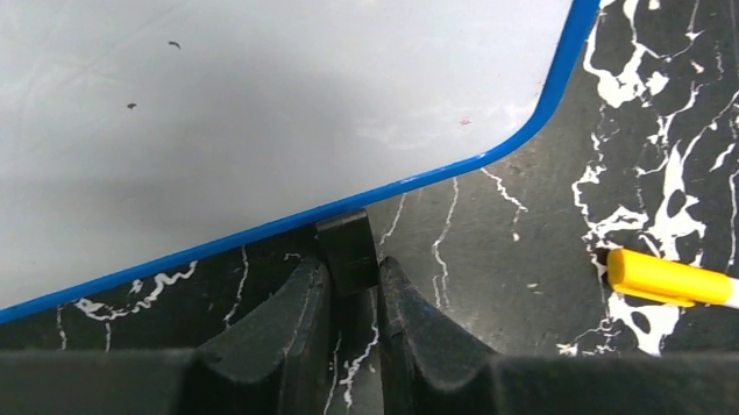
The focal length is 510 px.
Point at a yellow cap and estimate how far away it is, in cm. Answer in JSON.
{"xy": [652, 278], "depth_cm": 16.1}
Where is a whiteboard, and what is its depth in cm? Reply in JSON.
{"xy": [169, 88], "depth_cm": 8.1}
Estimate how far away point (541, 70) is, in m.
0.107
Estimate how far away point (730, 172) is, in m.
0.172
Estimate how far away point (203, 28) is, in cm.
7.3
